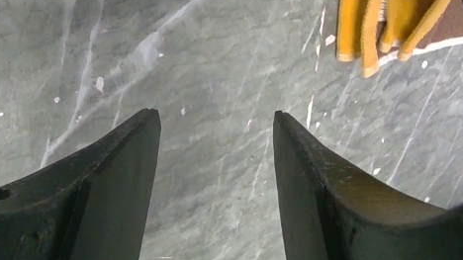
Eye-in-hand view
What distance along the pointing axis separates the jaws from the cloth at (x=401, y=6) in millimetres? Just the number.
115

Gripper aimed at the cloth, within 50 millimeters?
No

